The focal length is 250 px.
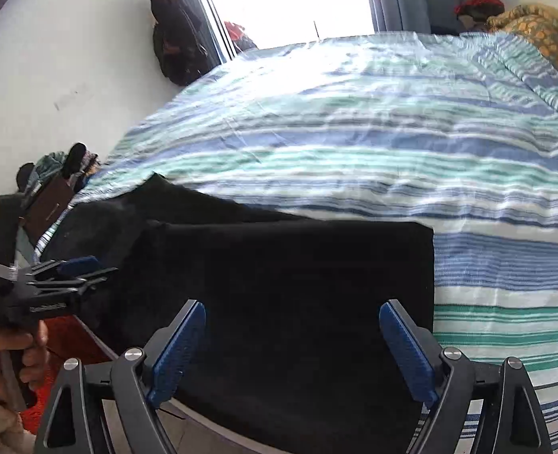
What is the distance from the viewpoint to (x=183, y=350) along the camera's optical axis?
8.2 cm

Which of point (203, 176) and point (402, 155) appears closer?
point (402, 155)

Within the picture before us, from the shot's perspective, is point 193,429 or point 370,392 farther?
point 193,429

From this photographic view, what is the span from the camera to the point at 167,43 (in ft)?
5.660

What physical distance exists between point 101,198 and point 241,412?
54.9cm

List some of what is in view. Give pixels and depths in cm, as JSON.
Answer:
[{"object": "pants", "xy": [288, 281], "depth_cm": 17.2}]

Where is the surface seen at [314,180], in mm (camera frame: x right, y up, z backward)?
(37, 50, -259)

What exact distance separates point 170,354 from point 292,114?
419 mm

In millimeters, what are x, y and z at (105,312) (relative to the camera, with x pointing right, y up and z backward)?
(-189, -90, -207)

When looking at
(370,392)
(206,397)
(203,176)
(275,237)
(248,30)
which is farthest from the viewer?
(248,30)

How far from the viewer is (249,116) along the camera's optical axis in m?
0.460

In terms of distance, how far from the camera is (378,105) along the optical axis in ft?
1.222

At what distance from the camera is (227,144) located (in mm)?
404

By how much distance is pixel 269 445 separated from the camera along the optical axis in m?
0.103

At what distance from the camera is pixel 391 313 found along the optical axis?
0.300 feet

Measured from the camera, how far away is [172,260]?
0.229 m

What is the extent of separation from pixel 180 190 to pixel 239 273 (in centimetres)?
18.6

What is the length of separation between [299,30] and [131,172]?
2611 mm
